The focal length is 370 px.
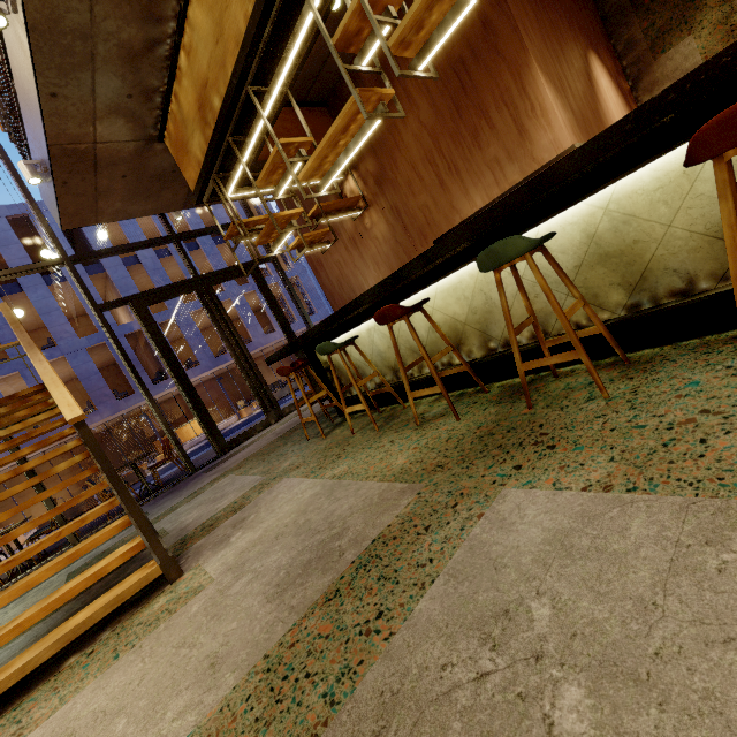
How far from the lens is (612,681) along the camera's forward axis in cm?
79

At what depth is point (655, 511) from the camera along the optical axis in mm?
1136

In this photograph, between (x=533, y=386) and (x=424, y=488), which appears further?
(x=533, y=386)

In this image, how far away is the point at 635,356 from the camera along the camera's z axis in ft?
7.37

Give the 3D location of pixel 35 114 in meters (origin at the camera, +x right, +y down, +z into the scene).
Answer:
(-3.75, -2.85, 4.14)

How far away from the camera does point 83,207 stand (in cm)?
571

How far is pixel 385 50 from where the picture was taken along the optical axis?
8.45 ft

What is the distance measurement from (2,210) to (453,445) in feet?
92.4

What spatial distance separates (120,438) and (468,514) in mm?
31028

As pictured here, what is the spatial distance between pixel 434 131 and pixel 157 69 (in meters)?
3.48

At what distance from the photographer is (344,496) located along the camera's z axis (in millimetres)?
2441

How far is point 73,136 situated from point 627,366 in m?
6.23

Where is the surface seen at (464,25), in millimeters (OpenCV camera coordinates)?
(1151, -4100, 4410)

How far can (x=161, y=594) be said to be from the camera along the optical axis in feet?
7.98

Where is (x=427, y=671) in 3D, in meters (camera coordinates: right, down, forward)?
(0.16, 0.84, 1.02)

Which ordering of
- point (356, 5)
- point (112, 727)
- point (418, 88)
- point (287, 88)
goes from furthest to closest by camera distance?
1. point (418, 88)
2. point (287, 88)
3. point (356, 5)
4. point (112, 727)

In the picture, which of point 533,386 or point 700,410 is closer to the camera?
point 700,410

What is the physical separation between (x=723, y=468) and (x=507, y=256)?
1321 millimetres

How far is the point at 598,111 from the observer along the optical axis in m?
5.12

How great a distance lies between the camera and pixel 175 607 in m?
2.16

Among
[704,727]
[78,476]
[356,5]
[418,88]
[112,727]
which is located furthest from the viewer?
[418,88]

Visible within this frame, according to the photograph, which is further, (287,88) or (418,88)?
(418,88)

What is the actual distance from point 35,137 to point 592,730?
22.9 ft
